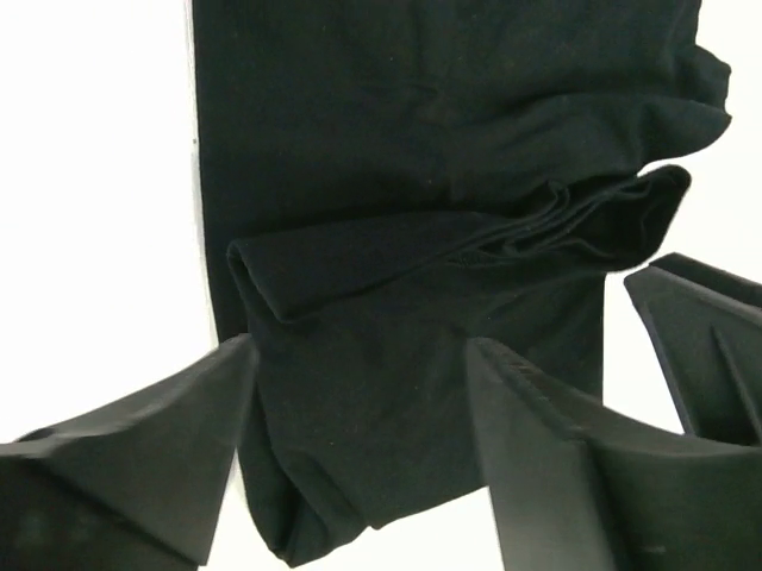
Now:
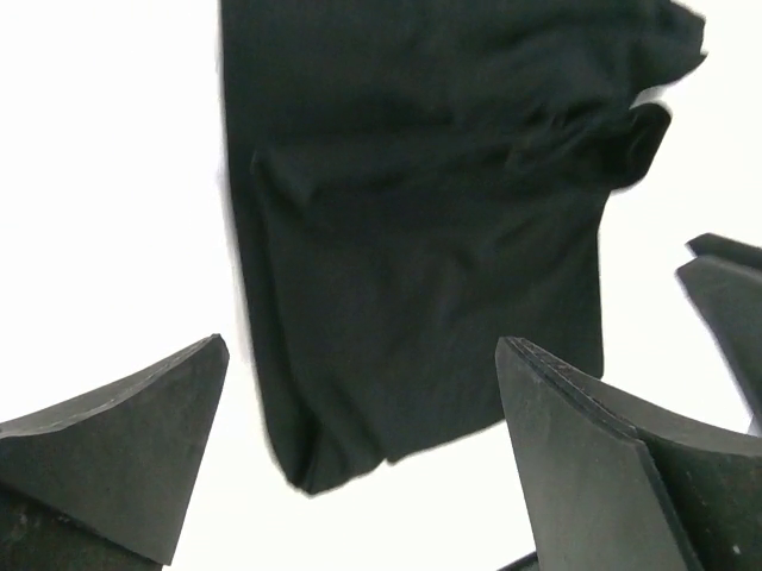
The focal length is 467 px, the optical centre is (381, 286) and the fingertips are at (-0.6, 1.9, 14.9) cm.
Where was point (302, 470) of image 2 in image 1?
[283, 539]
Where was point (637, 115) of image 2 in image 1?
[652, 182]
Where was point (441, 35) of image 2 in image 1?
[441, 100]
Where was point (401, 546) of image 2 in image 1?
out of view
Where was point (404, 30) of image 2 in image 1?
[401, 95]
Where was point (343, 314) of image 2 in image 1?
[327, 391]
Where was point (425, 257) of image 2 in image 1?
[417, 331]
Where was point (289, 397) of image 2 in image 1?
[271, 469]
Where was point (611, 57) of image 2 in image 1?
[624, 124]
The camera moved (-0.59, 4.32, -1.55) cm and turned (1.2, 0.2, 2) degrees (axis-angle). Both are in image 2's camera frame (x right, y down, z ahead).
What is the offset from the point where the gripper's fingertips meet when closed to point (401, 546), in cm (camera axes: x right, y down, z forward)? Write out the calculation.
Same point in image 1: out of view, so can't triangulate
Depth by eye ≈ 34.6 cm
Right of the camera ≈ 1.6 cm
Down from the camera ≈ 19.6 cm
From the fingertips = (right, down, depth) - fingertips = (1.6, 19.6, 34.6) - (-0.6, 1.9, 14.9) = (2.2, 17.7, 19.7) cm
Between the fingers? no
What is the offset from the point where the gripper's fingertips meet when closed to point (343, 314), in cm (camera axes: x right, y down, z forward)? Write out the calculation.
Same point in image 1: (327, 391)
Lens distortion: small
With the camera's turn undone = (327, 391) rotated by (-1.2, -0.2, -2) degrees = (329, 403)
Parallax in y = 403 - 314 = 89 px
Pixels from centre = 403 - 286 = 117 px
Depth = (focal length * move down - pixels from centre * move ahead) / parallax = (467 * 4.32 - 117 * (-1.55)) / 89 = (2017.44 - (-181.35)) / 89 = 2198.79 / 89 = 24.7 cm
Right of the camera = (x - centre x) * depth / focal length = (343 - 381) * 24.7 / 467 = -2.0 cm
Down from the camera = (y - centre y) * depth / focal length = (314 - 286) * 24.7 / 467 = 1.5 cm
From the fingertips = (right, down, depth) - fingertips = (-2.0, 1.5, 24.7) - (-0.6, 1.9, 14.9) = (-1.4, -0.4, 9.8) cm
Between the fingers? no
